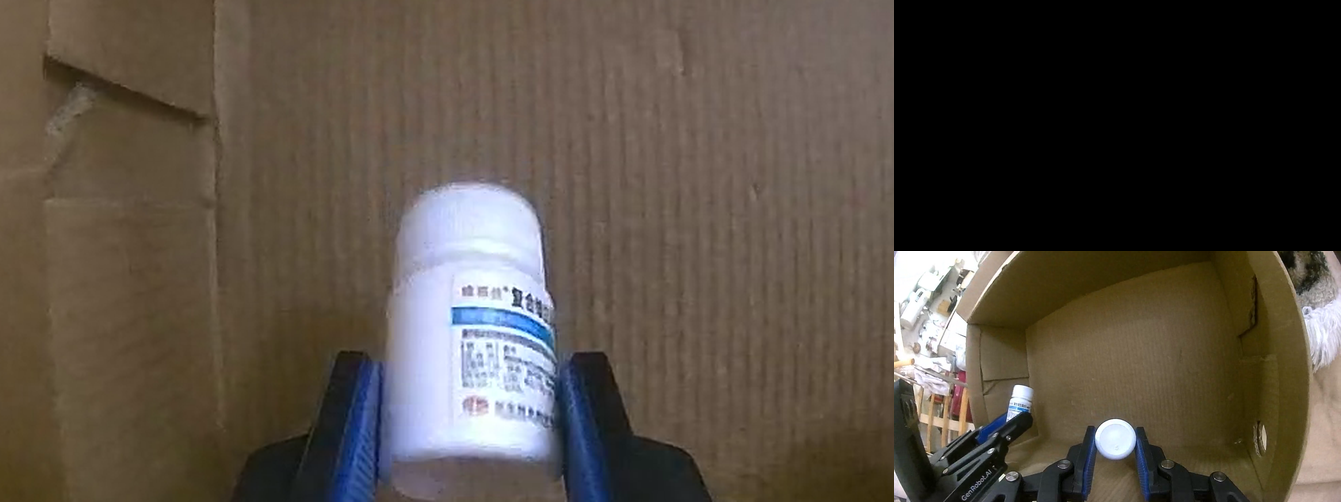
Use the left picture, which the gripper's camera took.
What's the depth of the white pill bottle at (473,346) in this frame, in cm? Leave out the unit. 11.0
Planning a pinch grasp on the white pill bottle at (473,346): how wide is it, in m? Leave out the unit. 0.024
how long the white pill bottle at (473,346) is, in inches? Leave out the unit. 1.8
